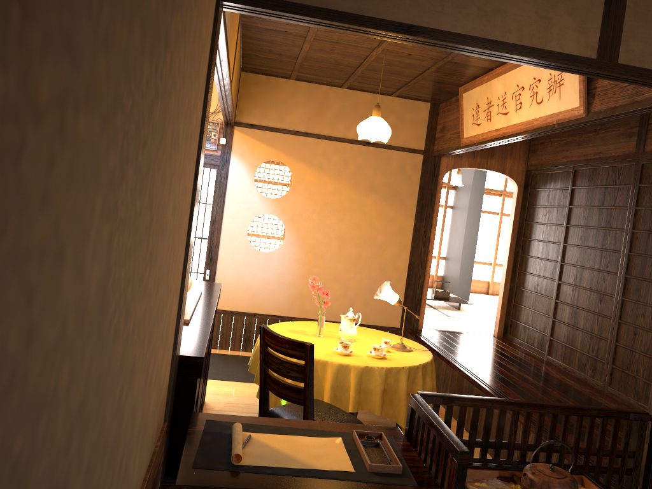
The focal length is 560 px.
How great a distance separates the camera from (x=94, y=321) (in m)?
0.84

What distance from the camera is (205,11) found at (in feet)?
6.08

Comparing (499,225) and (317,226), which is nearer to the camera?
(317,226)

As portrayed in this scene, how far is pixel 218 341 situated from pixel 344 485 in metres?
4.52

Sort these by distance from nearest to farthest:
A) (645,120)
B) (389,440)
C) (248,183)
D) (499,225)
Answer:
(389,440)
(645,120)
(248,183)
(499,225)

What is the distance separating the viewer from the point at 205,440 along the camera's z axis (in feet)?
6.72

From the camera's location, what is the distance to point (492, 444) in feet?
8.18

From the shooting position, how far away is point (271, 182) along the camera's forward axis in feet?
34.1

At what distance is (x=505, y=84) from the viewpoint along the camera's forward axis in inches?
181

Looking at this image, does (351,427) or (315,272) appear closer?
(351,427)

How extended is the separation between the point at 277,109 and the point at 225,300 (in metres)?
2.16

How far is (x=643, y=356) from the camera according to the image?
4.45m

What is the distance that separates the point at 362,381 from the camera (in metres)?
3.68

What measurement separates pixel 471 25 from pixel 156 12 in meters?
1.76

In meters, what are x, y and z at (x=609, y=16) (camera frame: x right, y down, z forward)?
(1.26, -0.94, 2.51)

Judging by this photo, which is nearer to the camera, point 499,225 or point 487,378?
point 487,378

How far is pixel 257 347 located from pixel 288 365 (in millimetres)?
1116

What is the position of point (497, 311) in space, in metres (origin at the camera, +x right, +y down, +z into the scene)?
(2.05, 0.99, 6.74)

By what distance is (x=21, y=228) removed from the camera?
1.67ft

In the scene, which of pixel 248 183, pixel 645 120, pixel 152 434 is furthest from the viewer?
pixel 248 183

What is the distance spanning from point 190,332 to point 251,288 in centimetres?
340

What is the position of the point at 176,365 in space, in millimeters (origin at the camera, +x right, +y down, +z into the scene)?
(-609, 559, 2292)

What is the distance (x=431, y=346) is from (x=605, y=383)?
1.61m
